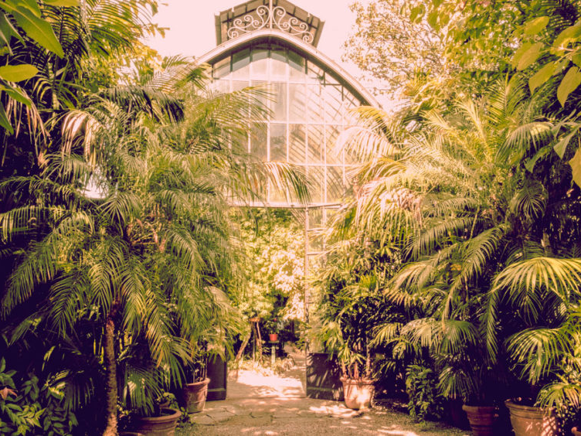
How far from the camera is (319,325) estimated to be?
713 cm

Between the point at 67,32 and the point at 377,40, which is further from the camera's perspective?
the point at 377,40

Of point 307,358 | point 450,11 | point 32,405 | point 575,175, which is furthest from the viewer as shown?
point 307,358

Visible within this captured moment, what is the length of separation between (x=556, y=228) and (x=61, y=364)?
14.2ft

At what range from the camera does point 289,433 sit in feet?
17.7

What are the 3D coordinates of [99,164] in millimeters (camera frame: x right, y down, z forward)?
(-1476, -414, 3673)

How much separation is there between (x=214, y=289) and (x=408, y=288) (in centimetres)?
221

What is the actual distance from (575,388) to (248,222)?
588cm

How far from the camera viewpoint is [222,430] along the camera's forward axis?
551cm

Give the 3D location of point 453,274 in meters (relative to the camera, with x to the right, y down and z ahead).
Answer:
(1.66, 0.57, 4.81)

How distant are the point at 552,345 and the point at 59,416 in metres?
3.65

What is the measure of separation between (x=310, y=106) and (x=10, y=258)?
7.17 m

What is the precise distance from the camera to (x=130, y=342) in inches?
175

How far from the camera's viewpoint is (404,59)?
1087 cm

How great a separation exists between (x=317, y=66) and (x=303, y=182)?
20.5 ft

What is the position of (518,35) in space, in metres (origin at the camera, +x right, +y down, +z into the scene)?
(2.14, -1.71, 4.45)

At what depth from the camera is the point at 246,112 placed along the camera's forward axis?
454 cm

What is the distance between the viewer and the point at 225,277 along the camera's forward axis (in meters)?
4.54

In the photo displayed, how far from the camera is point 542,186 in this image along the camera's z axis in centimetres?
392

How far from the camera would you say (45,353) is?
12.5ft

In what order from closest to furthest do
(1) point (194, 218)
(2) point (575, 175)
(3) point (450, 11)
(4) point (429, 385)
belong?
(2) point (575, 175) < (1) point (194, 218) < (3) point (450, 11) < (4) point (429, 385)

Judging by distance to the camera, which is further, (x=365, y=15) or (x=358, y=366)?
(x=365, y=15)

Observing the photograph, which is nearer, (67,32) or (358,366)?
(67,32)
